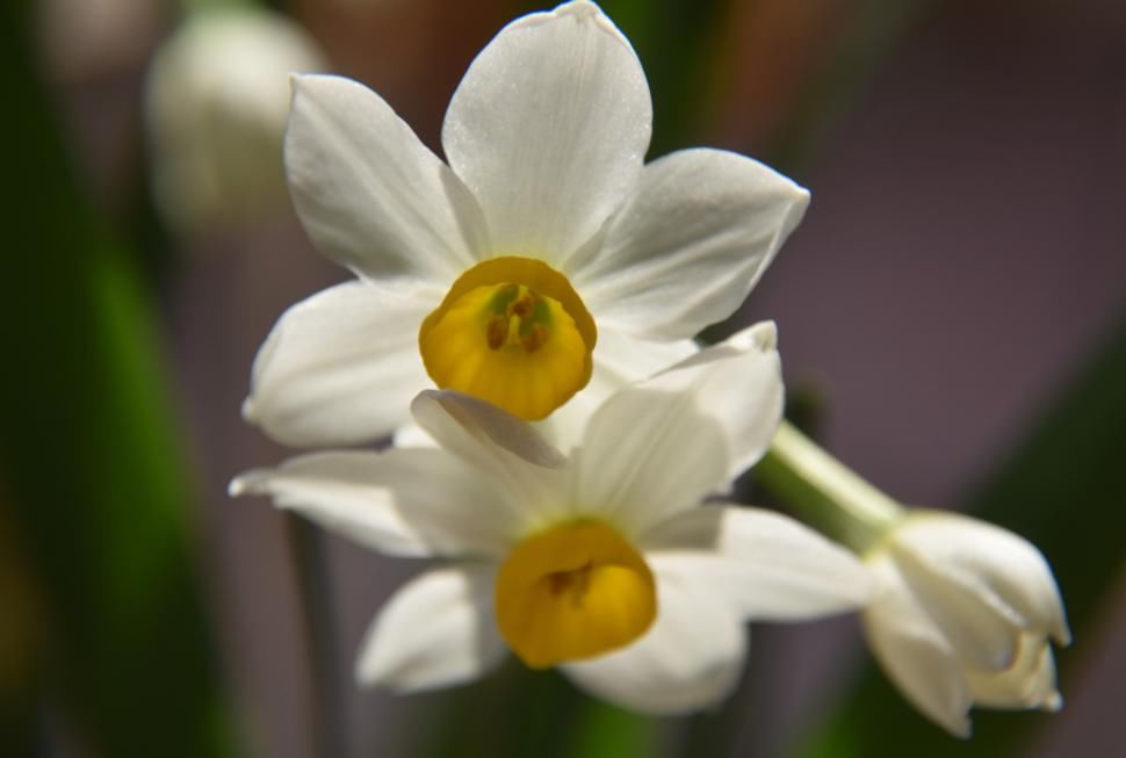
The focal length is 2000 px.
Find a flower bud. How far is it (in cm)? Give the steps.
Position in the image: (964, 618)
Edge pixels: (901, 520), (1024, 706)
Size in pixels = sqrt((1024 - 901)**2 + (706 - 520)**2) = 223 px
Actual size ~ 1.2 cm
Distance = focal length * actual size / size in pixels = 2000 * 1.2 / 223 = 10.8 cm
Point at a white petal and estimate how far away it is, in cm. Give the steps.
Position in the image: (391, 499)
Edge pixels: (240, 476), (512, 520)
Size in pixels = sqrt((512 - 240)**2 + (520 - 476)**2) = 276 px
Actual size ~ 1.5 cm
Distance = focal length * actual size / size in pixels = 2000 * 1.5 / 276 = 10.9 cm
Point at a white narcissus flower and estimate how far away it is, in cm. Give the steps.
Position in the image: (580, 538)
Edge pixels: (232, 491), (845, 551)
Size in pixels = sqrt((845 - 232)**2 + (551 - 491)**2) = 616 px
Actual size ~ 3.5 cm
Distance = focal length * actual size / size in pixels = 2000 * 3.5 / 616 = 11.4 cm
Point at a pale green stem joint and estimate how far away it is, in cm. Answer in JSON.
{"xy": [825, 491], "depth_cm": 11.9}
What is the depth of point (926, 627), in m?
0.113
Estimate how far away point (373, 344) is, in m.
0.107
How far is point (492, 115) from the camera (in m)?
0.102
